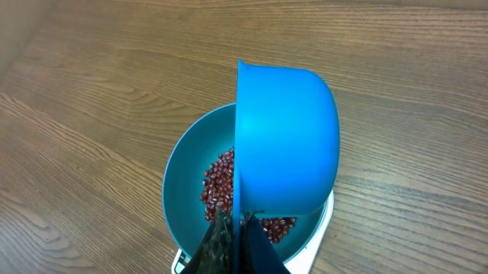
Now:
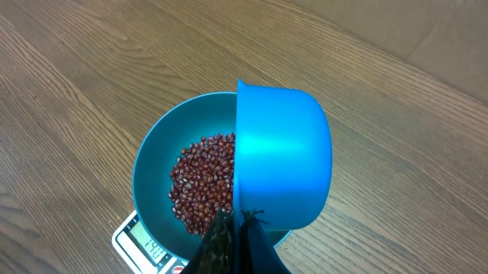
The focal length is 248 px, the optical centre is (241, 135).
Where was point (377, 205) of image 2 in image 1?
[418, 162]
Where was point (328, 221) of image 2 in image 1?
[370, 196]
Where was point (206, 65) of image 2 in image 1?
[206, 87]
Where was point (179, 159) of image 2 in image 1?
[204, 182]
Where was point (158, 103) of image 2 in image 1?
[175, 136]
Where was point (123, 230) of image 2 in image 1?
[178, 261]
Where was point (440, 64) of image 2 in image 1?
out of view
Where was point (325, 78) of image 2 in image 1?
[321, 54]
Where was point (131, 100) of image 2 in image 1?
[152, 142]
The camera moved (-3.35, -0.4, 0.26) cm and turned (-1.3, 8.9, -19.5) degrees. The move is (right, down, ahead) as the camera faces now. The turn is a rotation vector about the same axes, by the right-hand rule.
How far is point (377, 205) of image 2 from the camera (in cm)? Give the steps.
Match in image 1: (418, 162)
Lens distortion: small
Without the rotation = (418, 162) rotated by (1.3, -8.9, 19.5) degrees = (349, 201)
Parallax in x = 349 - 377 = -28 px
Pixels from centre = 349 - 241 = 108 px
Depth = (focal length * move right - pixels from centre * move ahead) / parallax = (248 * (-3.35) - 108 * 0.26) / (-28) = (-830.8 - 28.08) / (-28) = -858.88 / (-28) = 30.7 cm
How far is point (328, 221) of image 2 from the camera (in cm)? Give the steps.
Match in image 1: (370, 196)
Lens distortion: small
Without the rotation = (370, 196) rotated by (1.3, -8.9, 19.5) degrees = (300, 218)
Parallax in x = 300 - 328 = -28 px
Pixels from centre = 300 - 241 = 59 px
Depth = (focal length * move right - pixels from centre * move ahead) / parallax = (248 * (-3.35) - 59 * 0.26) / (-28) = (-830.8 - 15.34) / (-28) = -846.14 / (-28) = 30.2 cm
